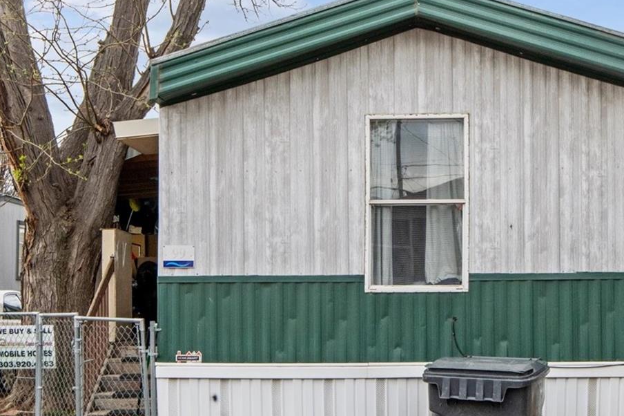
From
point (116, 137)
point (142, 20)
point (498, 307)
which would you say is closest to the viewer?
point (498, 307)

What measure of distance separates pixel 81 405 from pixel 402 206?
11.1 feet

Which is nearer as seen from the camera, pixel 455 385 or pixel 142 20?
pixel 455 385

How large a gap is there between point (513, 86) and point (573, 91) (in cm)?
50

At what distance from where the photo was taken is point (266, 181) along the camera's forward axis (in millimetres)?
8127

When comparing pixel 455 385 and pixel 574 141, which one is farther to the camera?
pixel 574 141

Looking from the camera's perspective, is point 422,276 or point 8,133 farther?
point 8,133

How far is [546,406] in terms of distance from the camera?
7.82 m

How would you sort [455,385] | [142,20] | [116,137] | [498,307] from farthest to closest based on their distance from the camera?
[142,20] → [116,137] → [498,307] → [455,385]

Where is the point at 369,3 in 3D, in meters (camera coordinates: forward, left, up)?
(7.97, -0.47, 1.68)

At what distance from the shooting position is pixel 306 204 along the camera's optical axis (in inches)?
318

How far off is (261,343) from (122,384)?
2517 millimetres

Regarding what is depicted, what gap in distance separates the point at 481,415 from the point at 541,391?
674mm

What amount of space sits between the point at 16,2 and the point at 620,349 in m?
7.86

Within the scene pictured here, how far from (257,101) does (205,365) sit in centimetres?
228

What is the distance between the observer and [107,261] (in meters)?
10.9

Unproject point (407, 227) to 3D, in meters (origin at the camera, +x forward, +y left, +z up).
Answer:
(8.09, -0.81, -0.17)

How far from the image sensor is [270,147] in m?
8.15

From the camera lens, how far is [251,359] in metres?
8.00

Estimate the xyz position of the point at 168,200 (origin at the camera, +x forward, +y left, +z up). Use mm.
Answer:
(8097, 1212, 66)

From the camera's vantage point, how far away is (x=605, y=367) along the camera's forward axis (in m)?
7.82

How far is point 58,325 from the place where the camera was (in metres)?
10.9

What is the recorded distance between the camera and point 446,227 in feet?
26.5
